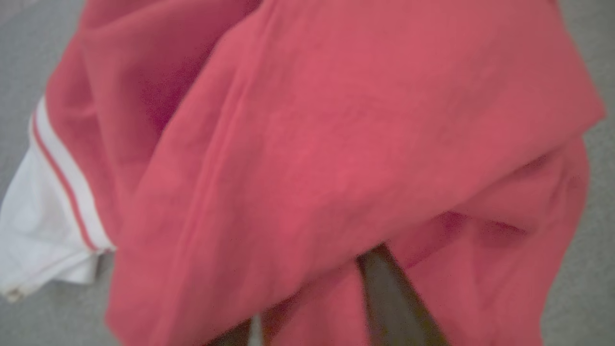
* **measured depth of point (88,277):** 0.106 metres
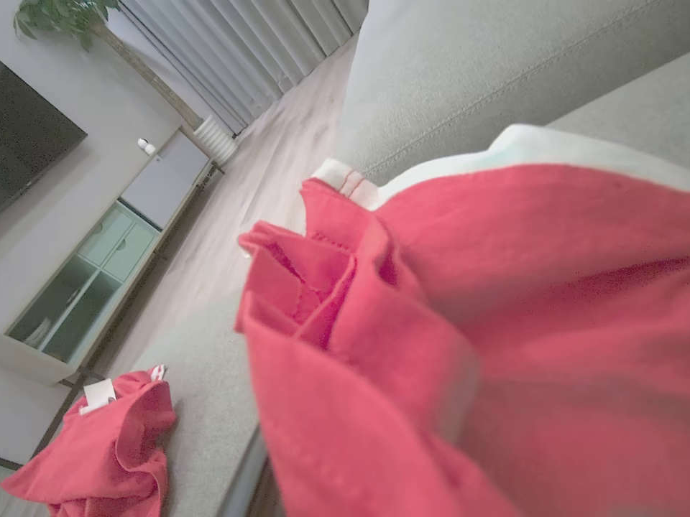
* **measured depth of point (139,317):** 2.044 metres
